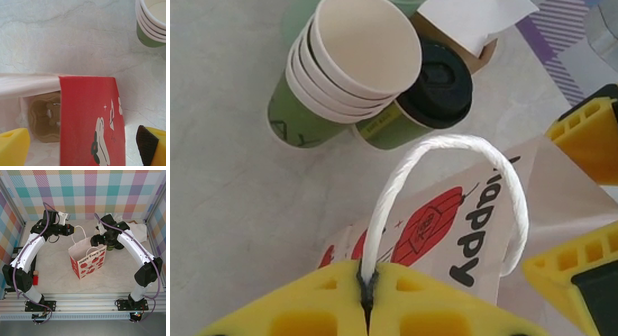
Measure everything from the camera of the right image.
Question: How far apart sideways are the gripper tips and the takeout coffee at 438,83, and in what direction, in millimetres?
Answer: right by 64 millimetres

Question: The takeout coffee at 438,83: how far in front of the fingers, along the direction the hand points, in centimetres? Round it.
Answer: 29 centimetres

